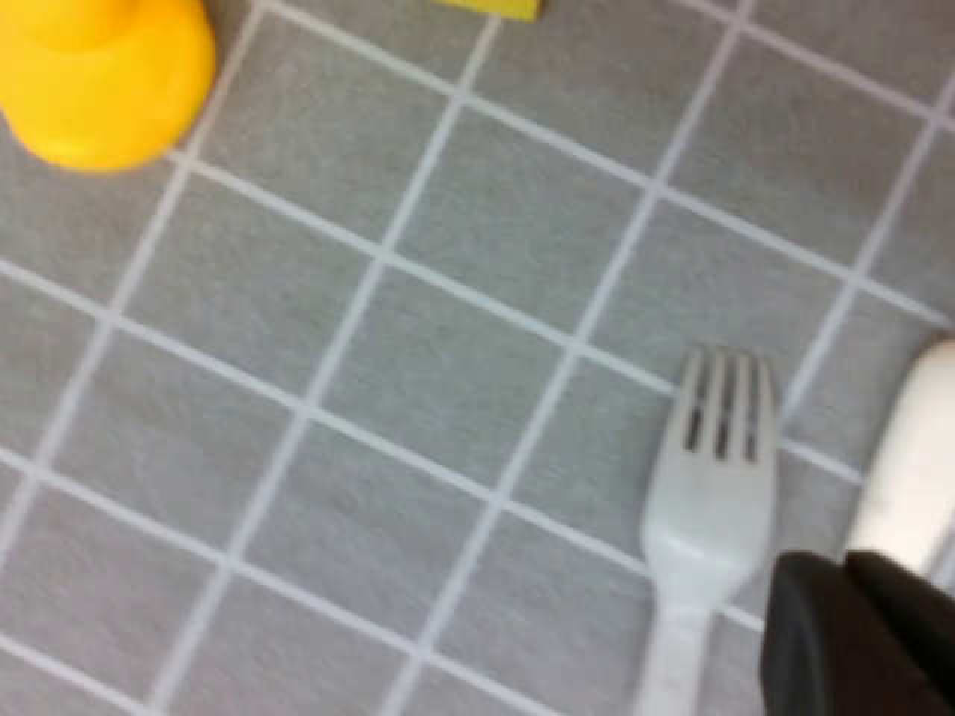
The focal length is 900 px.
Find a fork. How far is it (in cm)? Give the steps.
Pixel: (715, 478)
Edges: (641, 526), (768, 546)
Apparent span = √((768 - 641)² + (546 - 526)²) = 129 px
True span ≈ 2.9 cm
Distance = focal length · true span / apparent span = 900 · 2.9 / 129 = 20.2 cm
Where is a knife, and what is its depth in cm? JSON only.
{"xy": [910, 478], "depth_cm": 19.8}
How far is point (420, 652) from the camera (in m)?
0.207
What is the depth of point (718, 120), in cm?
20.0
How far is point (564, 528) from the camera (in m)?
0.205
